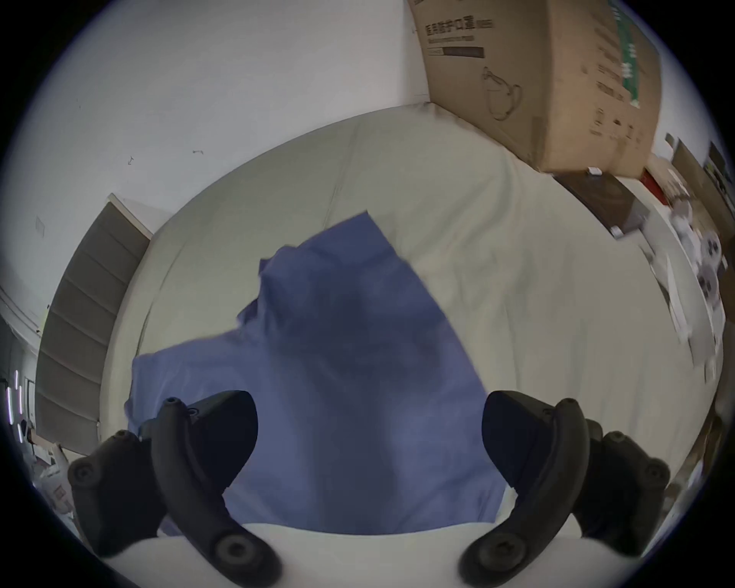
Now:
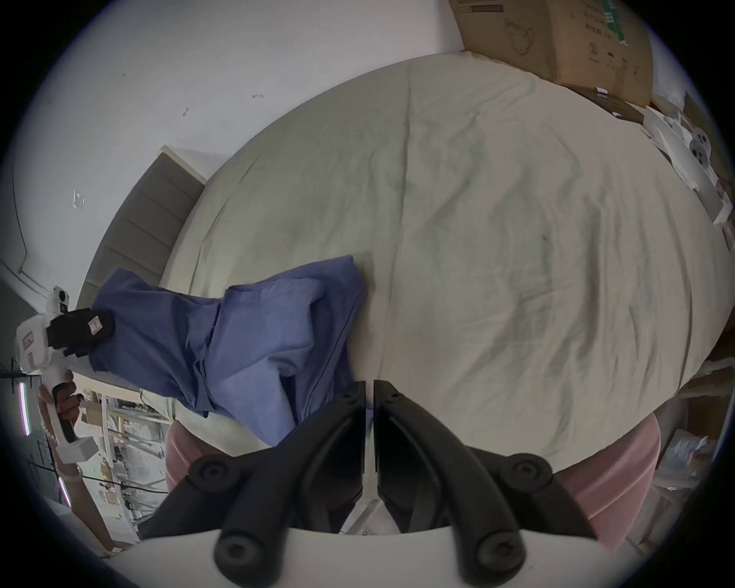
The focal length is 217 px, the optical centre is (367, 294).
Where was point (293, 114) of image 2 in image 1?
[228, 181]
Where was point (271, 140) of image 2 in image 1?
[198, 223]
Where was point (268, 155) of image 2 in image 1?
[187, 256]
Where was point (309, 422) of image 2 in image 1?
on the gripper
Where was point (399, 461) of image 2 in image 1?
on the gripper
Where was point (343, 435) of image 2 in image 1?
on the gripper
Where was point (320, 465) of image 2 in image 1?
on the gripper
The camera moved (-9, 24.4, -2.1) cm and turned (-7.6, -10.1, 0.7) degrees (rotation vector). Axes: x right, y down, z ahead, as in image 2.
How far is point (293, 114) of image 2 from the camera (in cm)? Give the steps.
Same point in image 1: (228, 181)
Lens distortion: too large to triangulate
Estimated depth ≈ 64.4 cm
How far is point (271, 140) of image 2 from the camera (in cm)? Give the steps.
Same point in image 1: (198, 223)
Lens distortion: too large to triangulate
Estimated depth ≈ 56.7 cm
